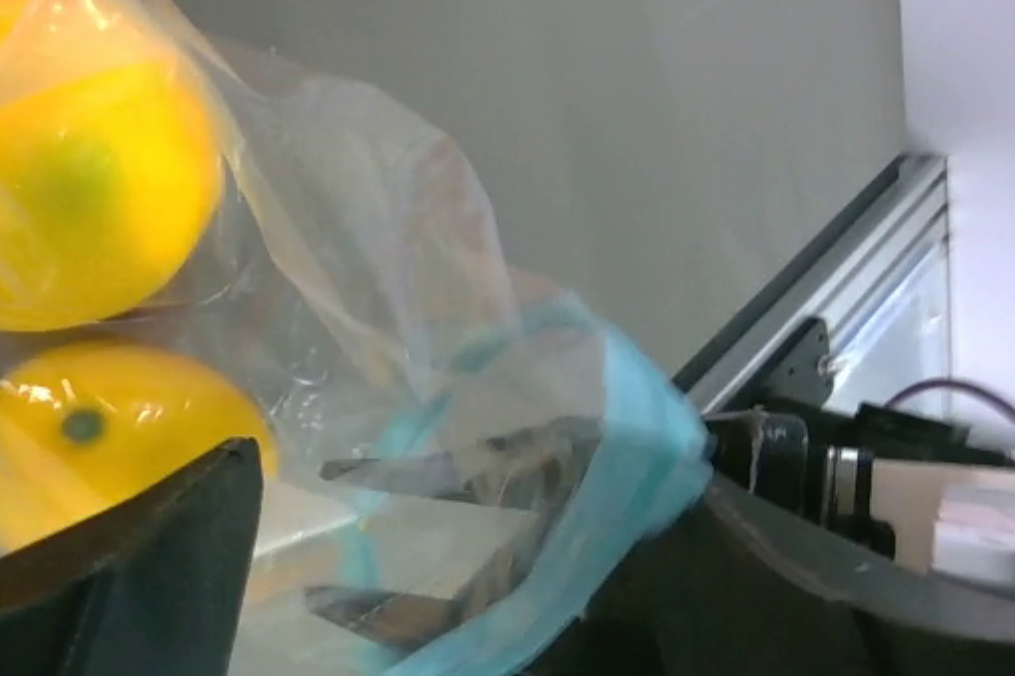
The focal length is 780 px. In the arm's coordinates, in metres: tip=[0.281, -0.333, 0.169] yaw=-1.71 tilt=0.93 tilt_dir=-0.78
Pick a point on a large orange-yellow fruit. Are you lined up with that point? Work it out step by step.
Large orange-yellow fruit: pixel (10, 146)
Spot straight below the gripper: (176, 353)
Offset right in the image: about -0.057 m
Offset up in the image: about 0.061 m
Image right, in the arm's axes = (cos(yaw), sin(yaw)) = (cos(-1.71), sin(-1.71)) = (-0.139, -0.990)
Image up, in the arm's axes = (-sin(yaw), cos(yaw)) = (0.990, -0.139)
Move = offset right * image right + offset up * image up = -0.057 * (-0.139, -0.990) + 0.061 * (0.990, -0.139) = (0.068, 0.048) m
New position = tip + move = (0.281, -0.333) + (0.068, 0.048) = (0.349, -0.285) m
Distance to move = sqrt(0.068^2 + 0.048^2) = 0.083 m
Lined up (within 0.02 m)? 0.083 >= 0.02, so no
